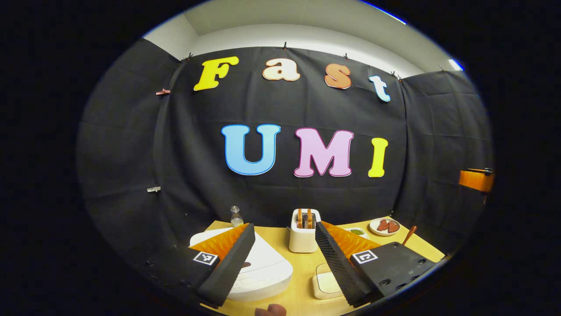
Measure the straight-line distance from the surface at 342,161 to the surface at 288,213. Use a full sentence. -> The surface at 288,213 lies at a distance from the surface at 342,161 of about 48.6 centimeters.
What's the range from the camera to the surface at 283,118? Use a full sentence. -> By my estimate, the surface at 283,118 is 75.8 centimeters from the camera.
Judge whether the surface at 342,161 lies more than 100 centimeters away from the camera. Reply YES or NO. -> NO
